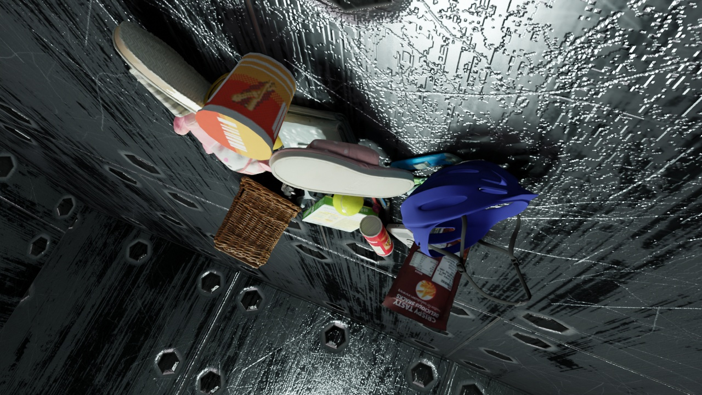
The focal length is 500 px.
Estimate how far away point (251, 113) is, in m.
0.708
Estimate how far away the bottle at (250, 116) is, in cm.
88.2
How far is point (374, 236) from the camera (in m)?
1.152
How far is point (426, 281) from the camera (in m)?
0.989
